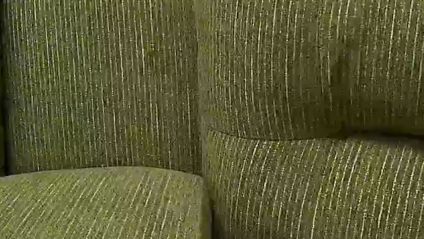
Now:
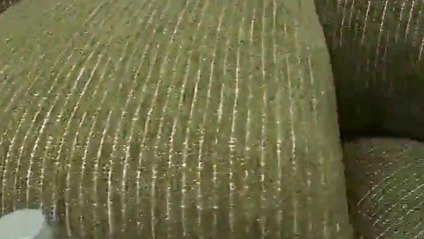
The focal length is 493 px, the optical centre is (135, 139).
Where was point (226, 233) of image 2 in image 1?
out of view
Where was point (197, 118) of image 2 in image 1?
out of view
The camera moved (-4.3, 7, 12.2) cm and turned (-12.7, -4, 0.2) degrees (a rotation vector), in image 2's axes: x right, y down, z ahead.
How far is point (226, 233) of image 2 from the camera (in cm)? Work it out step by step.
Same point in image 1: out of view, so can't triangulate
Estimated depth ≈ 24.0 cm
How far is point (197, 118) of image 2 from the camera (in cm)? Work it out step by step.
Same point in image 1: out of view, so can't triangulate
Estimated depth ≈ 26.5 cm
